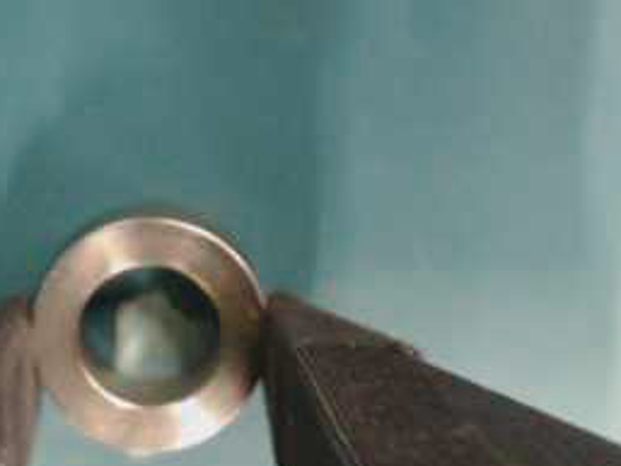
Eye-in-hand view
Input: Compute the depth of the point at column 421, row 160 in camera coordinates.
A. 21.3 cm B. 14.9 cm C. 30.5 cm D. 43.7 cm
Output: B. 14.9 cm
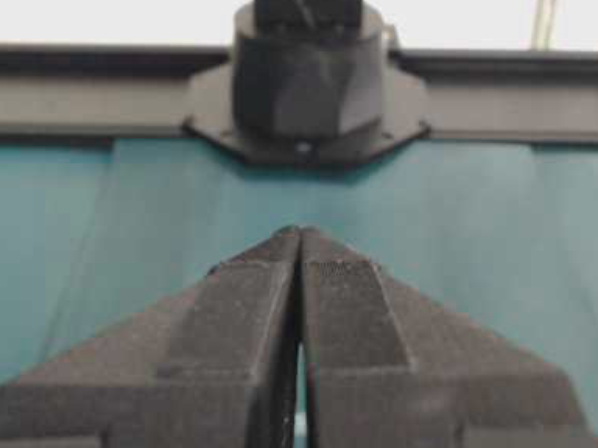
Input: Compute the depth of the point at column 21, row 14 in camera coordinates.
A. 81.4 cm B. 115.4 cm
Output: B. 115.4 cm
